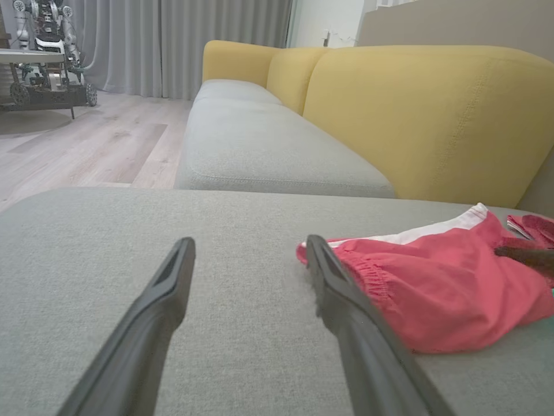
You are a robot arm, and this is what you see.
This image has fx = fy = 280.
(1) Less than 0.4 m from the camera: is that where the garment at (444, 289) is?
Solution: yes
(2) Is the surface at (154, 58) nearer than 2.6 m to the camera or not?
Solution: no
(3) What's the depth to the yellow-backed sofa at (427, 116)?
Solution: The estimated depth of the yellow-backed sofa at (427, 116) from the camera is 0.75 m.
